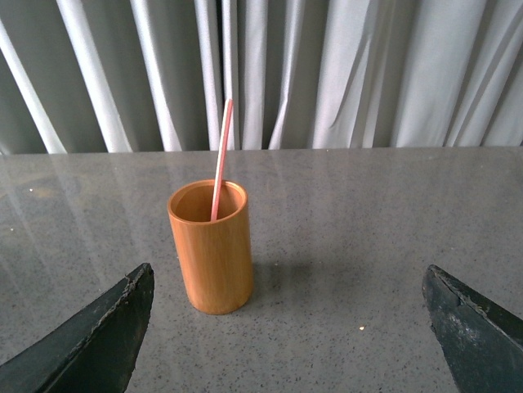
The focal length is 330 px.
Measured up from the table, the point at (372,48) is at 0.21 m.
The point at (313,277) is 0.00 m above the table.
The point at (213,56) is 0.20 m above the table.
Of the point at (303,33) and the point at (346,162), the point at (346,162) is lower.
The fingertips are 0.23 m off the table.
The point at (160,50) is 0.21 m above the table.
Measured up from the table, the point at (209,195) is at 0.11 m.
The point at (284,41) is 0.22 m above the table.
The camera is 0.31 m above the table.
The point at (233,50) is 0.21 m above the table.
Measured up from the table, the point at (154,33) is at 0.24 m.
